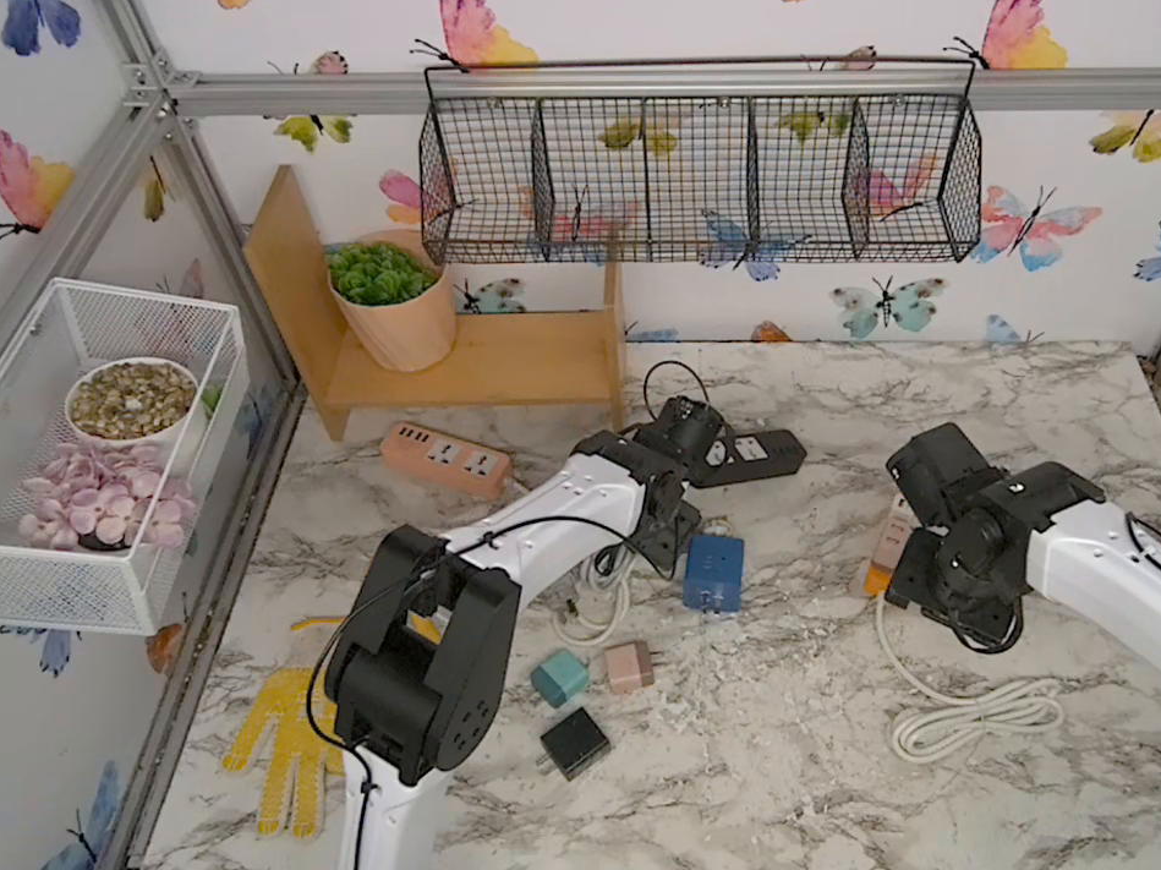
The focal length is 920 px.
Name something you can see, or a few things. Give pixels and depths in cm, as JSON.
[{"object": "blue plug adapter", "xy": [713, 572], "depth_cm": 97.0}, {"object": "pink power strip", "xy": [458, 459], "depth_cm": 108.9}, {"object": "black plug adapter", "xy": [573, 742], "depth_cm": 88.6}, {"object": "teal plug adapter", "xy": [560, 676], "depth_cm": 92.7}, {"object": "potted green plant", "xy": [395, 297], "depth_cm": 103.4}, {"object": "bowl of pebbles", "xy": [137, 400], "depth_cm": 72.3}]
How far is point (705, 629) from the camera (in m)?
0.984
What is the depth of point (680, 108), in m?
0.948
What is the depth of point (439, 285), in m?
1.045
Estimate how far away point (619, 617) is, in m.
0.977
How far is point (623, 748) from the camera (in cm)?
90.3
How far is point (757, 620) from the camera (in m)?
0.991
